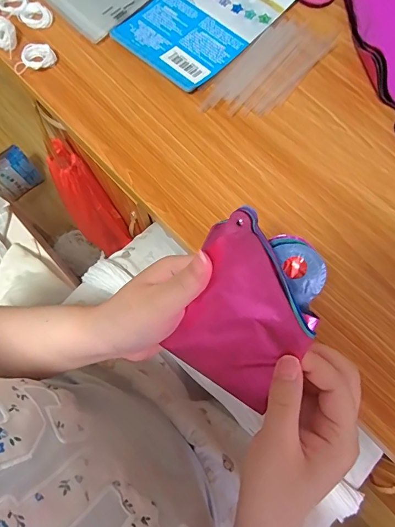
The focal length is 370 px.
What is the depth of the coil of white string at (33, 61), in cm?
38.5
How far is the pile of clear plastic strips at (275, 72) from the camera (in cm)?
37.8
